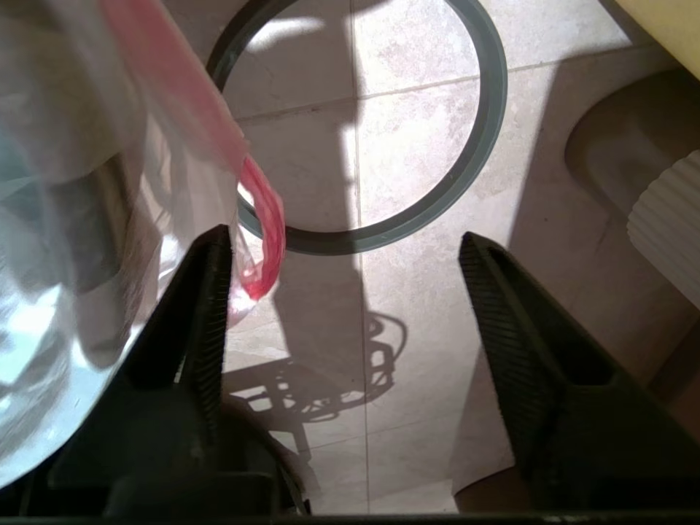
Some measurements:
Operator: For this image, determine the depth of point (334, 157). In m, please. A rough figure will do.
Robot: 0.42 meters
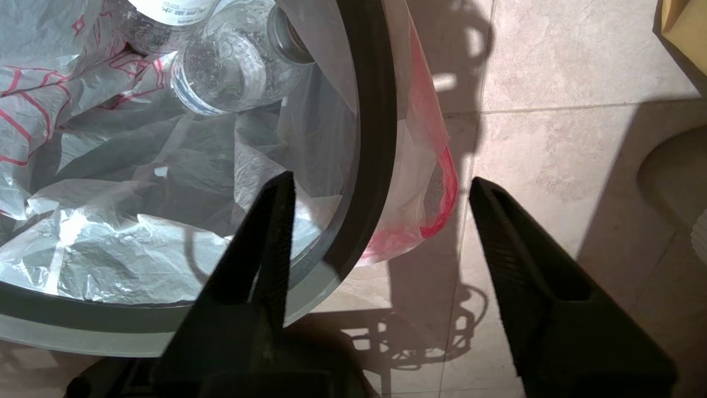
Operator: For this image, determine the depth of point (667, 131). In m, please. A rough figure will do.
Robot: 0.44 meters
